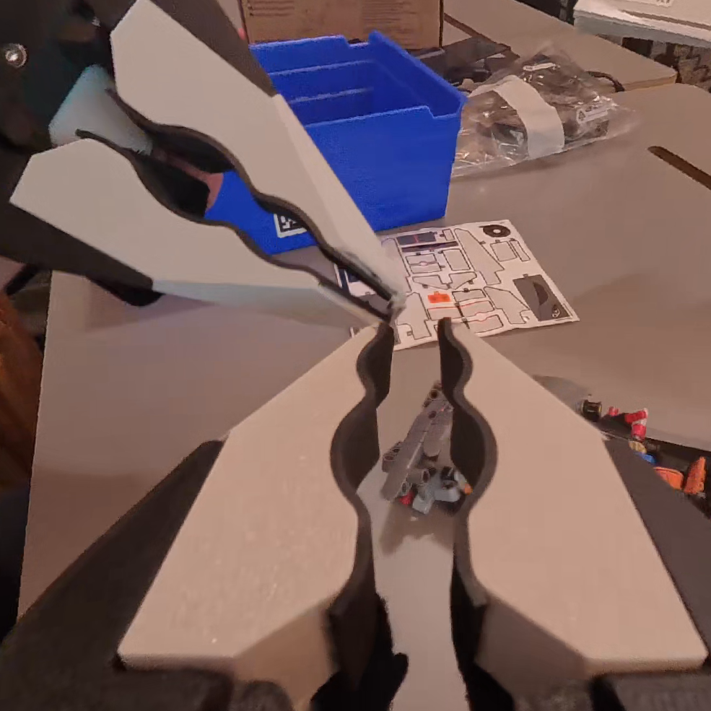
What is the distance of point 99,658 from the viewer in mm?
65

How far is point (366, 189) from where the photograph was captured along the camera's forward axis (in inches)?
18.75

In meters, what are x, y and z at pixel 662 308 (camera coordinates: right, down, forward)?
(0.227, -0.033, 0.404)

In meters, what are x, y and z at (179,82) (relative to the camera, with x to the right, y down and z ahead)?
(-0.044, -0.070, 0.162)

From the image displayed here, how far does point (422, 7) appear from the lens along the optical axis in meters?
0.823

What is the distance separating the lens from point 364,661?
0.223m

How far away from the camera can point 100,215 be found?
0.163 m

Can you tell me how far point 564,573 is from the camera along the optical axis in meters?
0.069

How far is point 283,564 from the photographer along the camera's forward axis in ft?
0.241

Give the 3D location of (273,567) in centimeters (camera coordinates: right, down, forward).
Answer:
(-1.0, 2.7, 7.3)

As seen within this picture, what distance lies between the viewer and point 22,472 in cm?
71.3

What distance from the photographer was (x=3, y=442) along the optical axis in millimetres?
683
